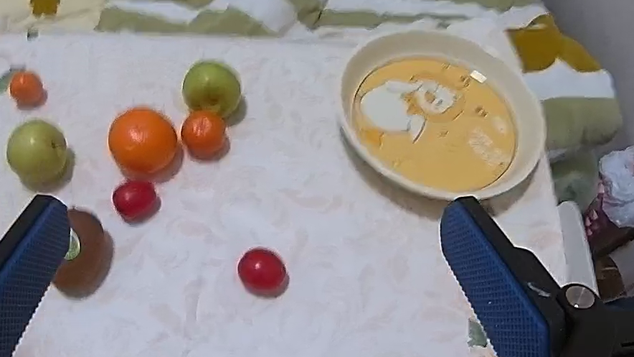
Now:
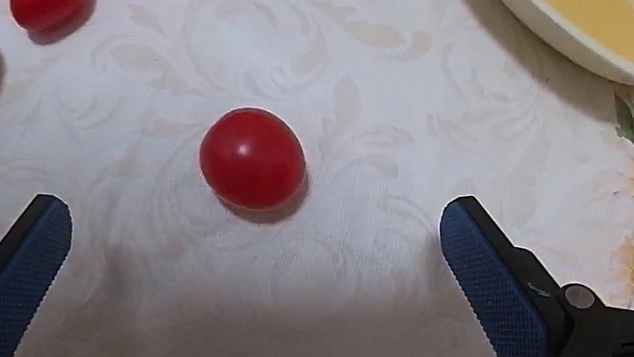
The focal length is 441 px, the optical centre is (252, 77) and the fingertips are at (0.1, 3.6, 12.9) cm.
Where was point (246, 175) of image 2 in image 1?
[259, 277]
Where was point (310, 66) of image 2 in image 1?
[281, 223]
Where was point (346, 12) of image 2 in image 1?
[296, 193]
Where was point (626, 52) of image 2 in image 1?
[464, 180]
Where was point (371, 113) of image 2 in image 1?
[314, 240]
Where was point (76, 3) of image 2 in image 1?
[152, 202]
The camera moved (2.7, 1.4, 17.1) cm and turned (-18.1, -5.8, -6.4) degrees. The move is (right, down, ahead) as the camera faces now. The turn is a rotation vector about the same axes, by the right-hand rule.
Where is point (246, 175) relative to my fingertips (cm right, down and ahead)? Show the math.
Match in image 1: (259, 277)
Lens distortion: too large to triangulate
Depth by eye ≈ 12.6 cm
Right of the camera = (x - centre x) · depth / focal length = (246 - 252) · 12.6 / 441 = -0.2 cm
Down from the camera = (y - centre y) · depth / focal length = (175 - 77) · 12.6 / 441 = 2.8 cm
Offset = (right, down, depth) - fingertips = (-0.2, 2.8, 12.6) - (0.1, 3.6, 12.9) = (-0.3, -0.8, -0.3) cm
Between the fingers? yes
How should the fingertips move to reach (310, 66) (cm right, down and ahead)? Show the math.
Match in image 1: (281, 223)
Lens distortion: too large to triangulate
Depth by eye ≈ 16.6 cm
Right of the camera = (x - centre x) · depth / focal length = (310 - 252) · 16.6 / 441 = 2.2 cm
Down from the camera = (y - centre y) · depth / focal length = (66 - 77) · 16.6 / 441 = -0.4 cm
Offset = (right, down, depth) - fingertips = (2.2, -0.4, 16.6) - (0.1, 3.6, 12.9) = (2.1, -4.0, 3.7) cm
Between the fingers? no
